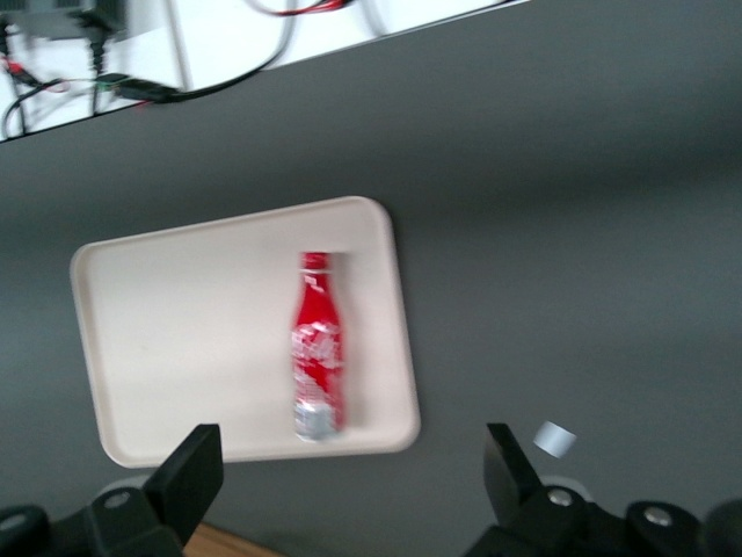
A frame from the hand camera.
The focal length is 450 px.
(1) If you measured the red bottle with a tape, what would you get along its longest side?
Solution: About 20.1 cm.
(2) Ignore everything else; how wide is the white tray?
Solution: About 27.3 cm, judging by the image.
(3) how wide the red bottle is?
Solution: Around 5.0 cm, I'd say.
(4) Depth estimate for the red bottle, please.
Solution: Around 46.0 cm.
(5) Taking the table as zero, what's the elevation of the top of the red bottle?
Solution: Its top is 2.7 cm up.
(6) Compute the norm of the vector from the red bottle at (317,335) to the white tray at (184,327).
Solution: approx 16.9 cm
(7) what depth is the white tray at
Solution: The camera is 51.4 cm from the white tray.
